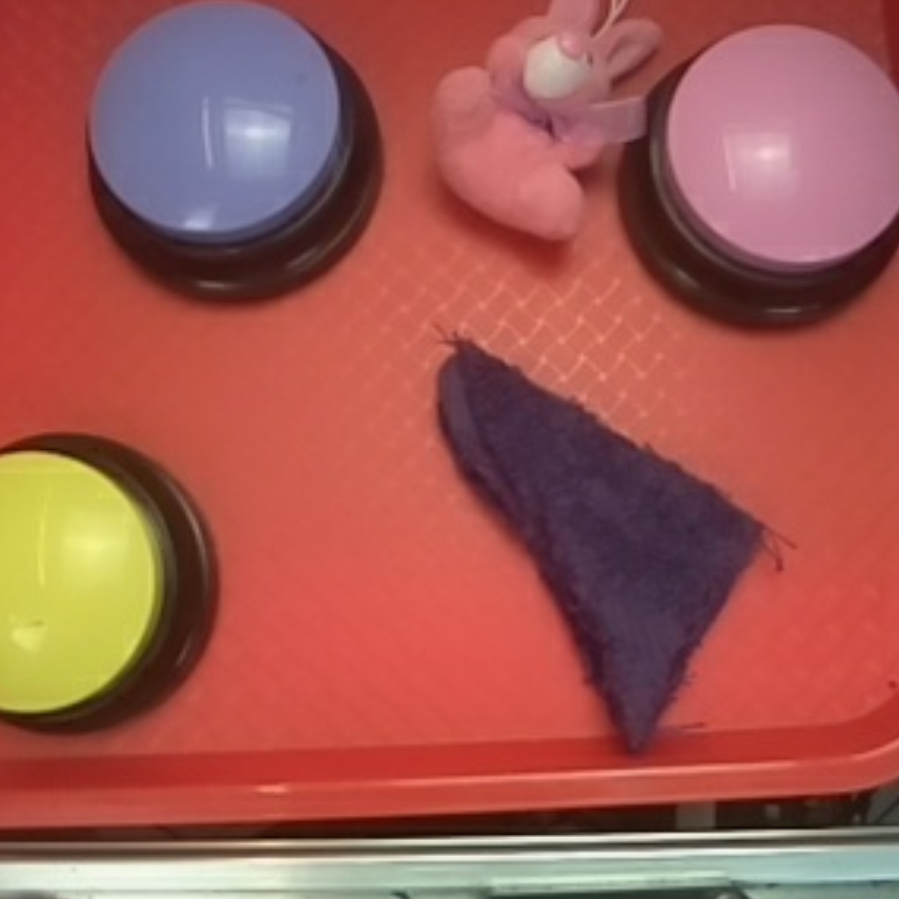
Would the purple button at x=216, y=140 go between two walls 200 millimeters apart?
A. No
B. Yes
B. Yes
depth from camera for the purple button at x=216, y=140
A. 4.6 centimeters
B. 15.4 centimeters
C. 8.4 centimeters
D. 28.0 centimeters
D. 28.0 centimeters
